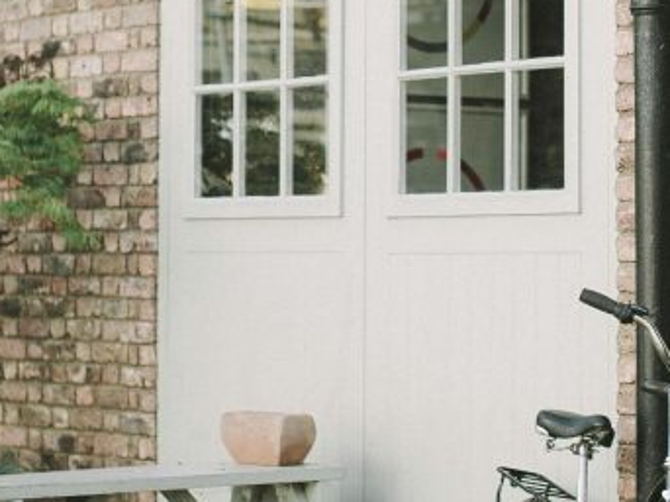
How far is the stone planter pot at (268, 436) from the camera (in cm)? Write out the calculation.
Endpoints: (219, 435), (316, 439)
Physical span ≈ 29.9 cm
Apparent span = √((316 − 219)² + (439 − 435)²) = 97 px
Focal length ≈ 2330 px
Distance = focal length × physical span / apparent span = 2330 × 29.9 / 97 = 718.2 cm
